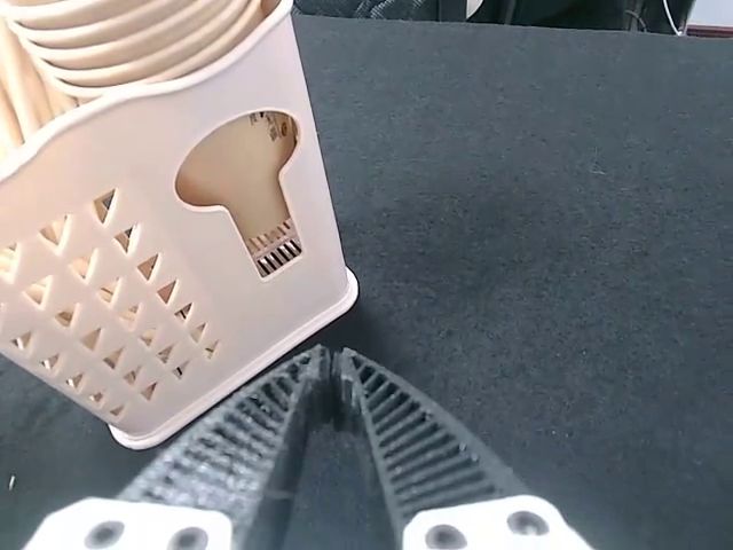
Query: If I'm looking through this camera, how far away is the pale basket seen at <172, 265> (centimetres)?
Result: 18.8 cm.
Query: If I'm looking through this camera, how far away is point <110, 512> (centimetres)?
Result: 7.6 cm.
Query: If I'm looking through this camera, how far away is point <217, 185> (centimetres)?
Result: 18.5 cm.
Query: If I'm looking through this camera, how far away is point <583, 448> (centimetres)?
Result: 20.9 cm.
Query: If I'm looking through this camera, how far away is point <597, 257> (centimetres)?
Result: 25.9 cm.
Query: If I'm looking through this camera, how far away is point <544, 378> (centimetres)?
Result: 22.8 cm.
